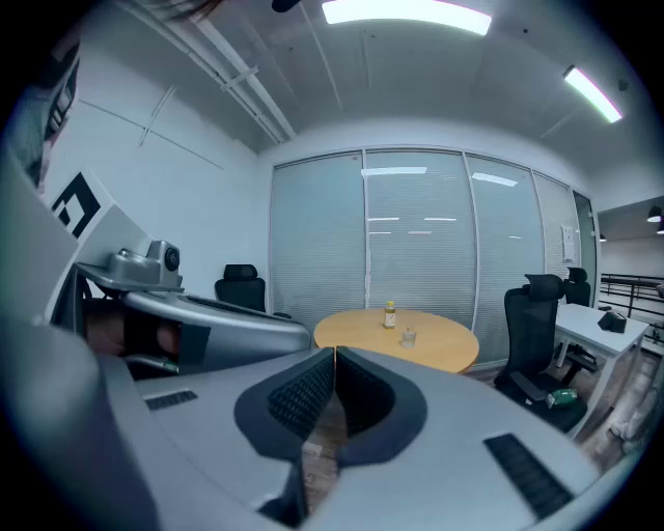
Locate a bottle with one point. (391, 314)
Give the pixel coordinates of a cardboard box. not visible
